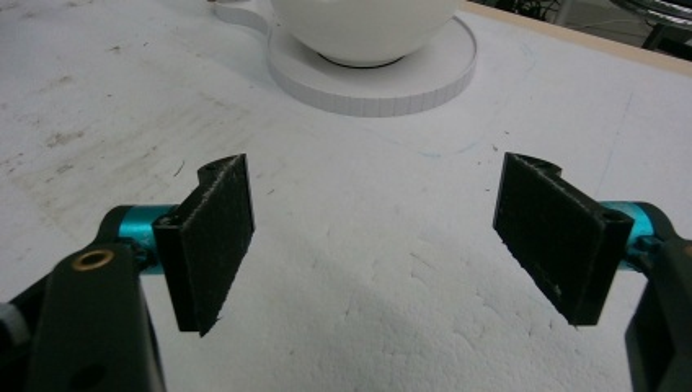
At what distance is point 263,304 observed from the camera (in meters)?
0.155

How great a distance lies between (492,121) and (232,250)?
19.9cm

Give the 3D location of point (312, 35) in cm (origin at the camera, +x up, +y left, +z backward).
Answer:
(10.3, 2.1, -22.8)

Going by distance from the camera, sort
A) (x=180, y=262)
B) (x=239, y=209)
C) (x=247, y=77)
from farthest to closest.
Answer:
(x=247, y=77)
(x=239, y=209)
(x=180, y=262)

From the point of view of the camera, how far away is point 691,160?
211 mm

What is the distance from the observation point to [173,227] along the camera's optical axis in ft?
0.237

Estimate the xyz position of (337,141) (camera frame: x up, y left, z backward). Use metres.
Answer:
(0.034, 0.005, -0.223)

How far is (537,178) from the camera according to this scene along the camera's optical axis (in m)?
0.092

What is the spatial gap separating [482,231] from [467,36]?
0.599 ft

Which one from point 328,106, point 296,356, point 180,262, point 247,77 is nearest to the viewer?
point 180,262

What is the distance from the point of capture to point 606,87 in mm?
262

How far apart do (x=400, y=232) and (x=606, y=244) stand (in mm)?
110

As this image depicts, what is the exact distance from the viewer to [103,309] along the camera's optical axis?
0.056 meters

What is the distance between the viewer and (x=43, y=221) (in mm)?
185

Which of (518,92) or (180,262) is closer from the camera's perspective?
(180,262)

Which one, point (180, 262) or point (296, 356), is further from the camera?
point (296, 356)

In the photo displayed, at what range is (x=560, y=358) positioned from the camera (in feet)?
0.459

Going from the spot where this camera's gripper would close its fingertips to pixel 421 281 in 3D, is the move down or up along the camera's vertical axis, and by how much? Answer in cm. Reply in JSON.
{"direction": "down", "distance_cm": 3.3}

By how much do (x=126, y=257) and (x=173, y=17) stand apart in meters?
0.350

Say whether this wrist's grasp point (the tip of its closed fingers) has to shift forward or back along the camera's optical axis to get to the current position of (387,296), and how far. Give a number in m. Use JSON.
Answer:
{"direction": "forward", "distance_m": 0.045}

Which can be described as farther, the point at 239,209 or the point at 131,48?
the point at 131,48

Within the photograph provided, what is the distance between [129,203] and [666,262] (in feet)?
0.715

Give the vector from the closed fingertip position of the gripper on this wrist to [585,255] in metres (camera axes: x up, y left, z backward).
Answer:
(-0.007, -0.044, 0.035)

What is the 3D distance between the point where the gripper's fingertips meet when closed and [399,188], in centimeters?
8.9

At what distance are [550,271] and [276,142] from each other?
0.566 ft

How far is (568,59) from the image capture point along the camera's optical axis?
28.8 cm

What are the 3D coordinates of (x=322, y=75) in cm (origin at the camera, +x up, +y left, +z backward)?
(8.4, 1.6, -24.8)
